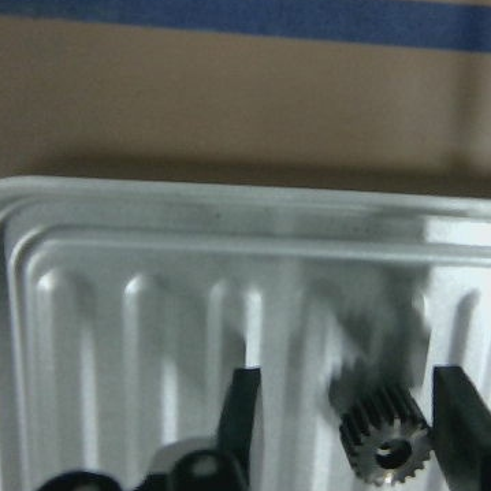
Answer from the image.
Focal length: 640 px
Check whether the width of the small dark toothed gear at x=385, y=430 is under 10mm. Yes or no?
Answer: no
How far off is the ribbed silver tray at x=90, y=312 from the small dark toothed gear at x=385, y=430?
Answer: about 74mm
